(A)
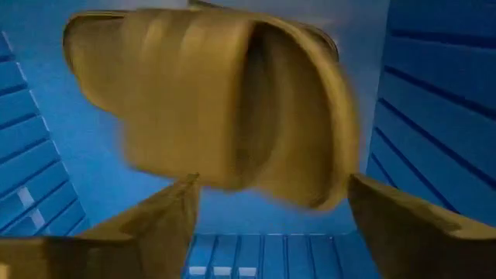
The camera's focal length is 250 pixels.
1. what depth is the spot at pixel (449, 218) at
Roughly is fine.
0.07 m
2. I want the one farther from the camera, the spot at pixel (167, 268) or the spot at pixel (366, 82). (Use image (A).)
The spot at pixel (366, 82)
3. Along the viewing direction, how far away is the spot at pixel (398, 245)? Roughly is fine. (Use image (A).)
0.07 m
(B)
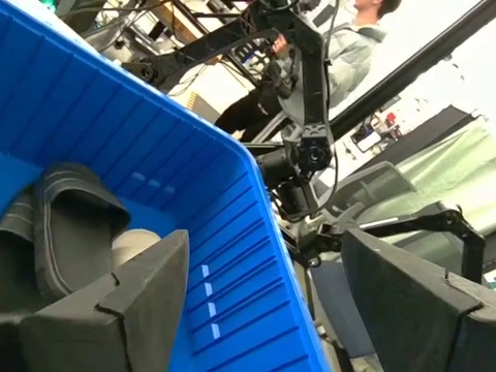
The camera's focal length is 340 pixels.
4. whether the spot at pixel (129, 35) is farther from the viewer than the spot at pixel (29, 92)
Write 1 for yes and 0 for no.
1
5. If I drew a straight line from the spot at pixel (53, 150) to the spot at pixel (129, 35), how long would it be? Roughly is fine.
2.63 m
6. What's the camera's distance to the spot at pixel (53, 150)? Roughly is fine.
0.38 m
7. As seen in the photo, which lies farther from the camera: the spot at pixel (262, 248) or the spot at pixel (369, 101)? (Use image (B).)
The spot at pixel (369, 101)
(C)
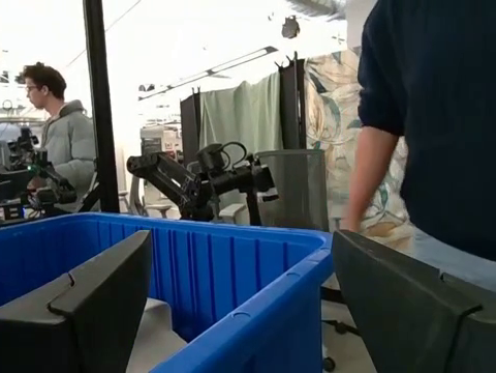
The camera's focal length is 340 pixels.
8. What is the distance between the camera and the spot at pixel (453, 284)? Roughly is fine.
0.07 m
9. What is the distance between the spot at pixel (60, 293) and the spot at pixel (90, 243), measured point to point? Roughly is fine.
0.48 m
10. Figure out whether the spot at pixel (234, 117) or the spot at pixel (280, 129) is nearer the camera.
The spot at pixel (280, 129)
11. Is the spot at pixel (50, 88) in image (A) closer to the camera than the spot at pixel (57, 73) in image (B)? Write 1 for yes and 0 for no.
1
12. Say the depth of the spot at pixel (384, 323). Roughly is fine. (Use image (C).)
0.08 m
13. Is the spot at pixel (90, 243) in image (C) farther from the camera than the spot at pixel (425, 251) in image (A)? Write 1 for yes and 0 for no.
1
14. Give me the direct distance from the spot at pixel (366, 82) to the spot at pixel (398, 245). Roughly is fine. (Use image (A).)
0.21 m
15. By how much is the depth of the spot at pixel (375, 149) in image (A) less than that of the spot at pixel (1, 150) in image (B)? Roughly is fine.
0.10 m
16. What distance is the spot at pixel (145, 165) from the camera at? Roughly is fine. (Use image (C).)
1.04 m
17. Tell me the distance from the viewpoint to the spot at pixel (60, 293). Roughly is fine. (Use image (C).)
0.06 m
